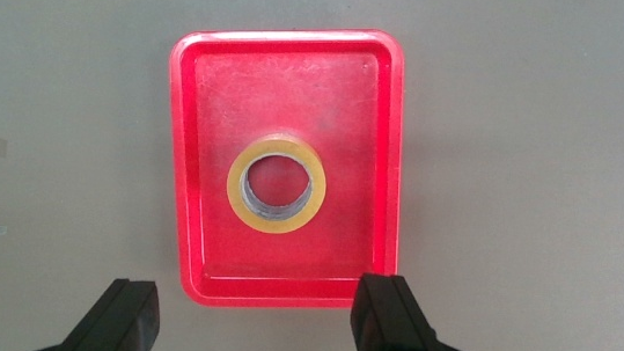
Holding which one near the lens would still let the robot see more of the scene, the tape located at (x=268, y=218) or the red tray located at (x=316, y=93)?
the tape
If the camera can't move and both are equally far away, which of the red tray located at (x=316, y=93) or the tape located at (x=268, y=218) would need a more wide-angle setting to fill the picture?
the red tray
